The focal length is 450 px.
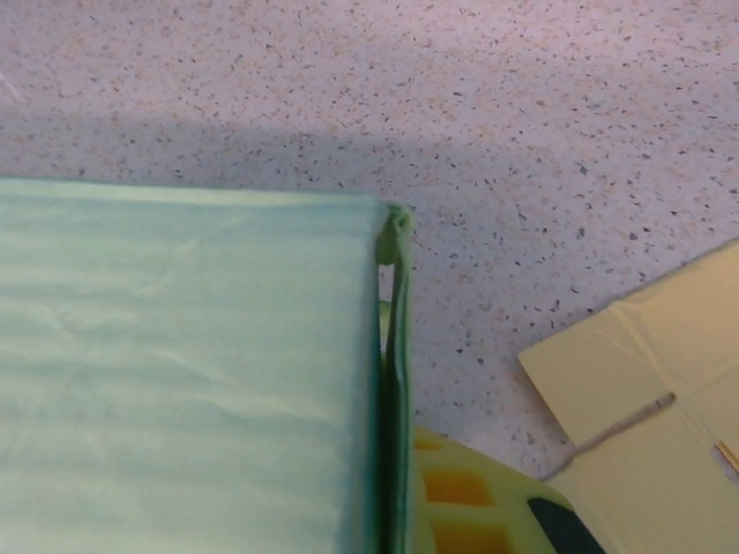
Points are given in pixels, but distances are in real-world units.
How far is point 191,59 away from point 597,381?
0.261 meters

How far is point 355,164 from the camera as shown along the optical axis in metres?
0.213

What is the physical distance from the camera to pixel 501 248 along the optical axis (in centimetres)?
18.8

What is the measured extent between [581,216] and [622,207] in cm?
1.8

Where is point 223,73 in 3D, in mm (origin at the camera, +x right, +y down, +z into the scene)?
(-81, -115, 247)

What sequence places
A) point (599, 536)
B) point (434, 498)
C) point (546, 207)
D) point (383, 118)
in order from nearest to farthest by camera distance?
point (434, 498) → point (599, 536) → point (546, 207) → point (383, 118)

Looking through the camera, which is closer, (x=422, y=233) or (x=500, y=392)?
(x=500, y=392)

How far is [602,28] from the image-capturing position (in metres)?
0.230

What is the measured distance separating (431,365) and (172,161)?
0.534 ft

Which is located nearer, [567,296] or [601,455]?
[601,455]

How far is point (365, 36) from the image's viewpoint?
9.69 inches

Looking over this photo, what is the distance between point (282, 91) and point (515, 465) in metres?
0.206

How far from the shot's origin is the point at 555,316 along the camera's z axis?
0.174 meters

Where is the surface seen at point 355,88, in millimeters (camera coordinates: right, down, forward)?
(-8, -100, 232)

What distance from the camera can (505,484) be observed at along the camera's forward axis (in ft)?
0.218

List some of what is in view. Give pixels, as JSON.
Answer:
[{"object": "green panel", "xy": [186, 369]}]

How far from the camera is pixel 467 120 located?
216 millimetres

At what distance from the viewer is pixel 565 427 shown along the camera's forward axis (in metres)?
0.151
